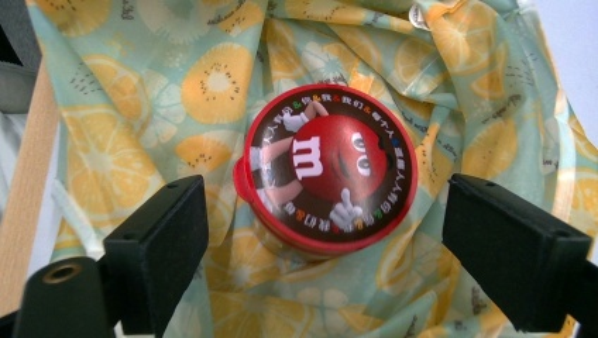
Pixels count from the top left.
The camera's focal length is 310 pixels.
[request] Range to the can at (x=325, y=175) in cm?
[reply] 10.6 cm
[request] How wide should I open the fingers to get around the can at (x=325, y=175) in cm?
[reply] 6.2 cm
